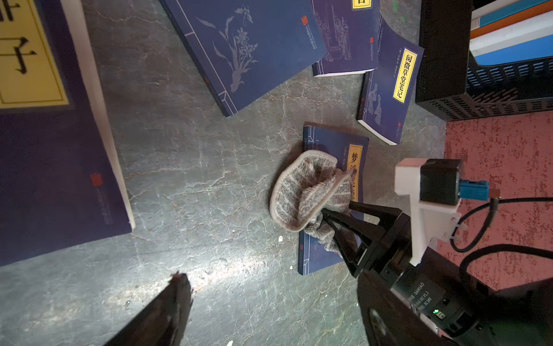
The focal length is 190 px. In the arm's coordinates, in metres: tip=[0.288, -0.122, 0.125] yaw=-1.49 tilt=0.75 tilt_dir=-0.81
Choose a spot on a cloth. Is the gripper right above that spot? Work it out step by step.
Cloth: pixel (312, 186)
Spot straight below the gripper: (204, 225)
Error right in the picture ≈ 0.133 m
Error up in the picture ≈ 0.028 m
Picture right, in the arm's axes = (cos(yaw), sin(yaw)) = (cos(-1.49), sin(-1.49)) = (0.081, -0.997)
Picture up, in the arm's axes = (-sin(yaw), cos(yaw)) = (0.997, 0.081)
Move = error right * picture right + error up * picture up = 0.133 * (0.081, -0.997) + 0.028 * (0.997, 0.081) = (0.039, -0.130) m
Goal = tip + move = (0.288, -0.122) + (0.039, -0.130) = (0.327, -0.252) m
Length of the move = sqrt(0.039^2 + (-0.130)^2) = 0.136 m
Lined up (within 0.02 m)? 0.136 >= 0.02, so no
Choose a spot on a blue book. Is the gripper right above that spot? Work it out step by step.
Blue book: pixel (252, 42)
Spot straight below the gripper: (204, 225)
Error right in the picture ≈ 0.043 m
Error up in the picture ≈ 0.167 m
Picture right, in the arm's axes = (cos(yaw), sin(yaw)) = (cos(-1.49), sin(-1.49)) = (0.081, -0.997)
Picture up, in the arm's axes = (-sin(yaw), cos(yaw)) = (0.997, 0.081)
Move = error right * picture right + error up * picture up = 0.043 * (0.081, -0.997) + 0.167 * (0.997, 0.081) = (0.170, -0.029) m
Goal = tip + move = (0.288, -0.122) + (0.170, -0.029) = (0.458, -0.151) m
Length of the move = sqrt(0.170^2 + (-0.029)^2) = 0.172 m
Lined up (within 0.02 m)? 0.172 >= 0.02, so no
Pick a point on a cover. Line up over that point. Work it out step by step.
Cover: pixel (62, 206)
Spot straight below the gripper: (204, 225)
Error right in the picture ≈ -0.089 m
Error up in the picture ≈ 0.032 m
Picture right, in the arm's axes = (cos(yaw), sin(yaw)) = (cos(-1.49), sin(-1.49)) = (0.081, -0.997)
Picture up, in the arm's axes = (-sin(yaw), cos(yaw)) = (0.997, 0.081)
Move = error right * picture right + error up * picture up = -0.089 * (0.081, -0.997) + 0.032 * (0.997, 0.081) = (0.025, 0.091) m
Goal = tip + move = (0.288, -0.122) + (0.025, 0.091) = (0.313, -0.031) m
Length of the move = sqrt(0.025^2 + 0.091^2) = 0.094 m
Lined up before moving (within 0.02 m)? 0.094 >= 0.02, so no
